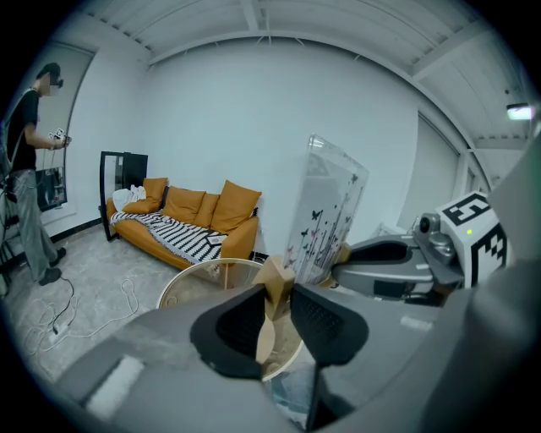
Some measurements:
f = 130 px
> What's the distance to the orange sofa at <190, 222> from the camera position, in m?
1.078 m
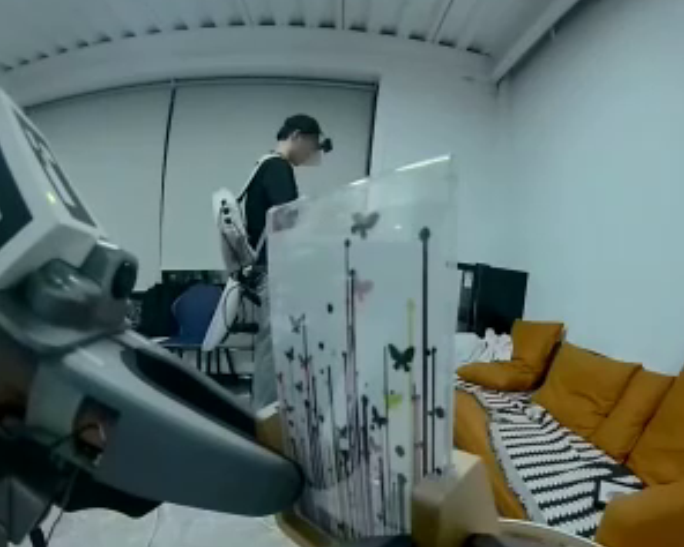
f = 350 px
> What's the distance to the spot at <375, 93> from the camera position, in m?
2.888 m
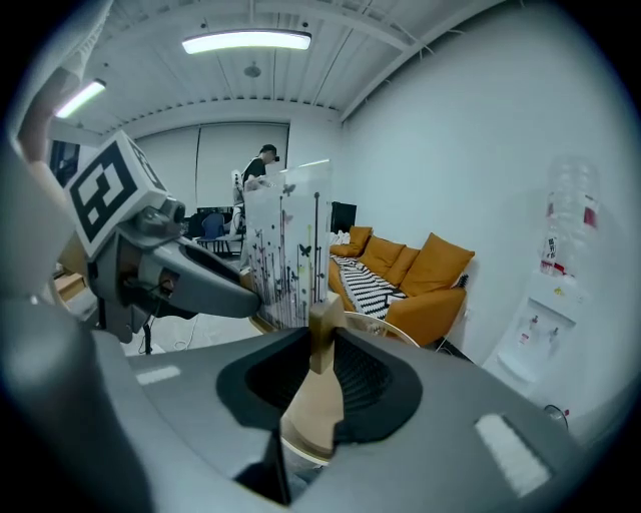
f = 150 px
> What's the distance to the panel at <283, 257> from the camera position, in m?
0.112 m
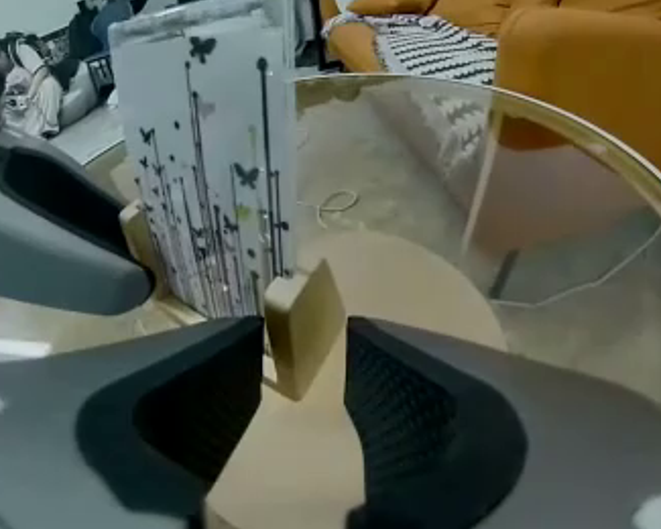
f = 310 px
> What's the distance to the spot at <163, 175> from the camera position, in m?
0.110 m
